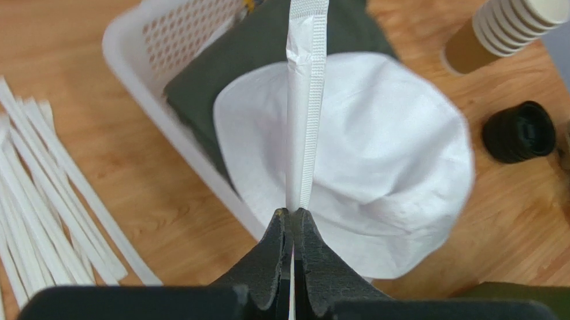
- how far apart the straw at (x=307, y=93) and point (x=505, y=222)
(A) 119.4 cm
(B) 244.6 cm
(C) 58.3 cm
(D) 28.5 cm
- (C) 58.3 cm
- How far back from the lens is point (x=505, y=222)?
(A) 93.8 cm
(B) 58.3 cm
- (B) 58.3 cm
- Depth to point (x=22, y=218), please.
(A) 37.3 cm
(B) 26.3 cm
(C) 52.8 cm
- (A) 37.3 cm
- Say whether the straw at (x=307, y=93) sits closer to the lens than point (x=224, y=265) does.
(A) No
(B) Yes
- (B) Yes
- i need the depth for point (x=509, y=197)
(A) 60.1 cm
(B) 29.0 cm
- (A) 60.1 cm
